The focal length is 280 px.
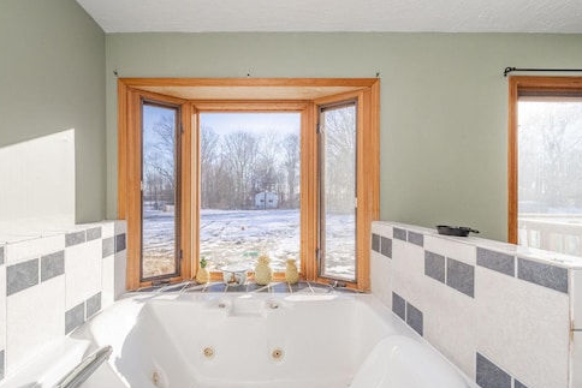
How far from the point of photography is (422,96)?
68.8 inches

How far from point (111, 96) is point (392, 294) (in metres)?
1.88

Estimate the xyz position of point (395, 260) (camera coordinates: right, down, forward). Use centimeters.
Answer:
(50, 33, 147)

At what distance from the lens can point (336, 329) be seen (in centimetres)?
149

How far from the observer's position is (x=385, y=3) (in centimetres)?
148

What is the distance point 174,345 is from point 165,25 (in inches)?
68.3

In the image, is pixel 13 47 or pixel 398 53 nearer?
pixel 13 47

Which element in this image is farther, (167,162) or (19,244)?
(167,162)

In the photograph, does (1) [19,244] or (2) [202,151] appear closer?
(1) [19,244]

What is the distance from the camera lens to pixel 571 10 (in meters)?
1.64

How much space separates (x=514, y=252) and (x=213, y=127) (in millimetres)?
1632

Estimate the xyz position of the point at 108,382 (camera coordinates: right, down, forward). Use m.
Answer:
(-0.65, 0.67, 0.92)

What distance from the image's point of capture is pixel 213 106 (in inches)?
70.9

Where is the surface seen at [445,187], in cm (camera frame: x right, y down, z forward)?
(87, -3, 175)

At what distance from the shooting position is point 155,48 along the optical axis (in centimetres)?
156

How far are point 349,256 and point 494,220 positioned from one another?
33.1 inches

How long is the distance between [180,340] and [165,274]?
46cm

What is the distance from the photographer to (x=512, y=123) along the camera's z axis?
1.80m

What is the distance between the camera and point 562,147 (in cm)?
192

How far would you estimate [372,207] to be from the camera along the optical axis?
169cm

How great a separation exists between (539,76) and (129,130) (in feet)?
7.89
